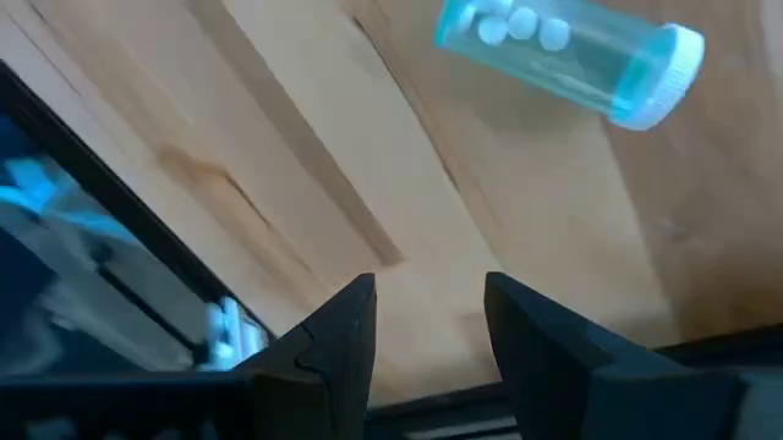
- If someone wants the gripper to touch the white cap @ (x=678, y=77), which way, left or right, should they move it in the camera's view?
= right
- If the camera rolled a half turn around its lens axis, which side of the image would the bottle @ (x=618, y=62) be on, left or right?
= left
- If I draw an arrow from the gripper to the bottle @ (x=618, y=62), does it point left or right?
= right
